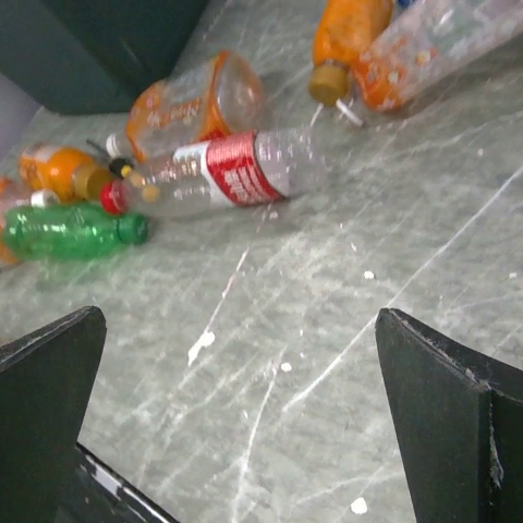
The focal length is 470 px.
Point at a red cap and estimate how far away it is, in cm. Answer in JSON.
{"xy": [109, 196], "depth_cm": 46.8}
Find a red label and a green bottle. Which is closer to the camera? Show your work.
Red label: pixel (234, 171), depth ≈ 39.5 cm
Green bottle: pixel (71, 231), depth ≈ 48.4 cm
Comparison: 39.5 < 48.4
Closer: red label
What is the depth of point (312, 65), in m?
0.504
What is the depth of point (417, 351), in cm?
11.1
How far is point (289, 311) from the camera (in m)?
0.381
